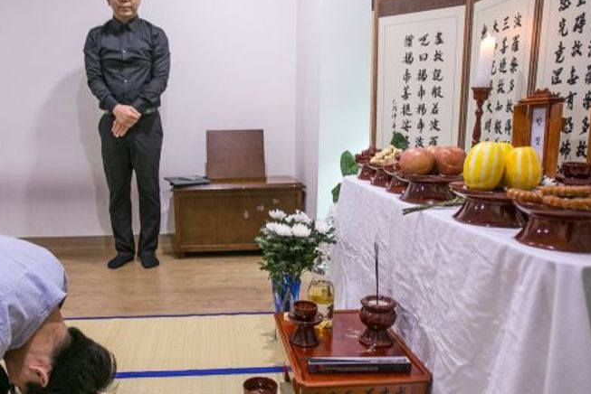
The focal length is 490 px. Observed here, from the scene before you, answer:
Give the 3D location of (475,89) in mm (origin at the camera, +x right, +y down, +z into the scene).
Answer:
(610, -364, 1800)

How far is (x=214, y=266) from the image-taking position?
327cm

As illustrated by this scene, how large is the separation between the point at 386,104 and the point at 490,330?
165cm

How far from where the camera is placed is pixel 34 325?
3.76 ft

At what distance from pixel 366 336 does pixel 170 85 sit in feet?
9.23

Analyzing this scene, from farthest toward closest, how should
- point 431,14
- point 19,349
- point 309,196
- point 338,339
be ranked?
point 309,196
point 431,14
point 338,339
point 19,349

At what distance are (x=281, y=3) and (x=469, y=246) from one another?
121 inches

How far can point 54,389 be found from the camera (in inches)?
49.2

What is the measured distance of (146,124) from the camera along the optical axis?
3.27 metres

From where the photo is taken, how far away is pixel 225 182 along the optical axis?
3.56 metres

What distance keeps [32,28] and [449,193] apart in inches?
128

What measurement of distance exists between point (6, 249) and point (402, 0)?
204 cm

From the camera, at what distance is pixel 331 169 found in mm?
3367

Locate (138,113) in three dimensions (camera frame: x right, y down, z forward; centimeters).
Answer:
(-104, -55, 317)

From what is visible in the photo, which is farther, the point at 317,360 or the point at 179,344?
the point at 179,344

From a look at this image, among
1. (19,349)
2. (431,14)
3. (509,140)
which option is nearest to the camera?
(19,349)

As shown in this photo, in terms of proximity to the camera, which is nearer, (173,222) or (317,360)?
(317,360)

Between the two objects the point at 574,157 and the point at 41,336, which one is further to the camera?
the point at 574,157

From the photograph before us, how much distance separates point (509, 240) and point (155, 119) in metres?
2.71

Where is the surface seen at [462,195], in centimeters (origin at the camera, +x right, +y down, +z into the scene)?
(43, 0, 133)

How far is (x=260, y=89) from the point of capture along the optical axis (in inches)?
151

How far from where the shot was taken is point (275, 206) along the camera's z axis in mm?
3465

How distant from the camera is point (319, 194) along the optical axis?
3380mm
